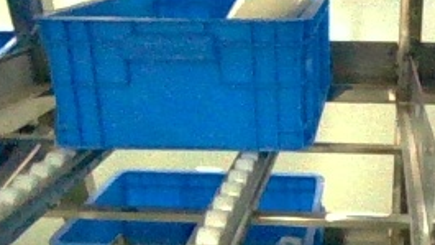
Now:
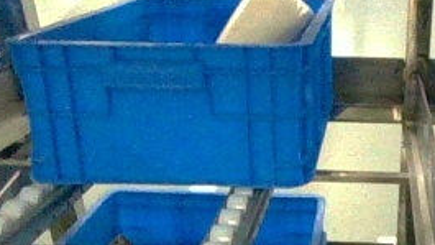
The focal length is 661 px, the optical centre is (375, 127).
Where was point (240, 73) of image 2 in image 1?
[247, 45]
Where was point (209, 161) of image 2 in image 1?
[219, 127]
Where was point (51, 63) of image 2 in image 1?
[75, 37]
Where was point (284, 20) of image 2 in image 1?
[286, 2]
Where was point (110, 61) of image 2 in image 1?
[129, 35]
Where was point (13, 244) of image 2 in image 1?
[42, 200]
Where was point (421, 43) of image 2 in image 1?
[412, 28]
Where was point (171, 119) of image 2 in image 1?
[184, 88]
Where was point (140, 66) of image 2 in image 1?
[156, 39]
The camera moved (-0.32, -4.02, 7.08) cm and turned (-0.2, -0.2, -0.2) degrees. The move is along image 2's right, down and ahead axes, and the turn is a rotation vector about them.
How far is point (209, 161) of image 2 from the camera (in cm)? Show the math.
Match in image 1: (219, 127)
Lens distortion: small
Without the rotation = (219, 127) rotated by (0.2, 0.2, 0.2) degrees = (221, 124)
Shift in y = 124 - 161 = -37 px
Pixels from centre = 124 - 127 = -3 px
Depth = (focal length * move down - pixels from centre * move ahead) / shift = (661 * (-4.02) - (-3) * 7.08) / (-37) = (-2657.22 - (-21.24)) / (-37) = -2635.98 / (-37) = 71.2 cm
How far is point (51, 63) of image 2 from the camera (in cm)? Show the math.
Match in image 1: (75, 37)
Lens distortion: small
Without the rotation = (75, 37) rotated by (0.2, 0.2, 0.2) degrees = (78, 34)
Shift in y = 34 - 63 = -29 px
Pixels from centre = 34 - 127 = -93 px
Depth = (focal length * move down - pixels from centre * move ahead) / shift = (661 * (-4.02) - (-93) * 7.08) / (-29) = (-2657.22 - (-658.44)) / (-29) = -1998.78 / (-29) = 68.9 cm
